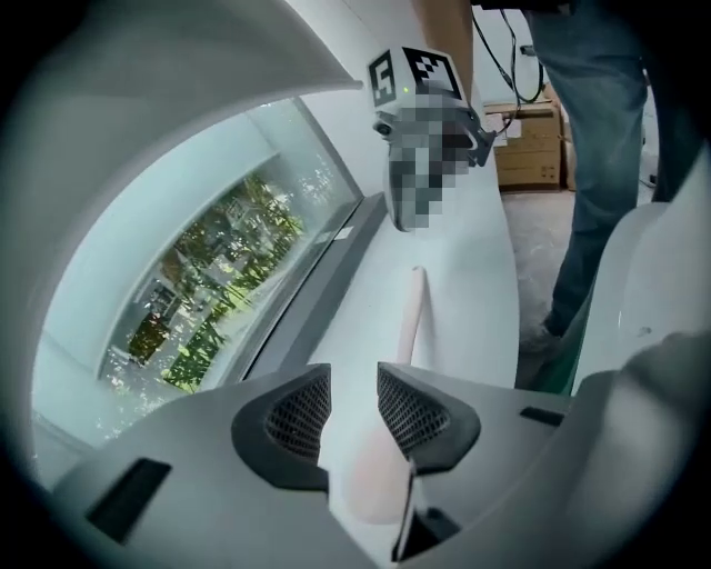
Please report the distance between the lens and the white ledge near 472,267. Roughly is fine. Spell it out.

twenty-three centimetres

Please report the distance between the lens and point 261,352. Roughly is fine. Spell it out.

twenty-seven centimetres

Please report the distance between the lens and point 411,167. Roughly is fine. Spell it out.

fifteen centimetres

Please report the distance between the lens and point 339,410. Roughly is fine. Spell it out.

twenty centimetres

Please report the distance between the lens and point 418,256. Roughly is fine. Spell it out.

thirty centimetres

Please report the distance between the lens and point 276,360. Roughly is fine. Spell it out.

twenty-four centimetres

